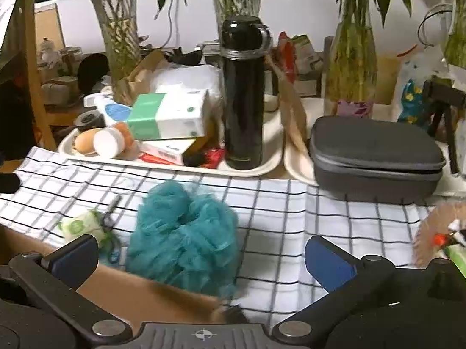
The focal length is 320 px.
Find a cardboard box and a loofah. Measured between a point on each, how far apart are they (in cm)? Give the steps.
Cardboard box: pixel (140, 291), depth ≈ 17.4 cm
Loofah: pixel (182, 240), depth ≈ 30.3 cm
Gap across the image ≈ 1.7 cm
Depth gap = 30.3 − 17.4 = 12.9 cm
Total distance = √(gap across the image² + depth gap²) = √(1.7² + 12.9²) = 13.0 cm
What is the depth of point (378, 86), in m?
0.662
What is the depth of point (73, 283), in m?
0.099
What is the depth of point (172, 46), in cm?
115.1
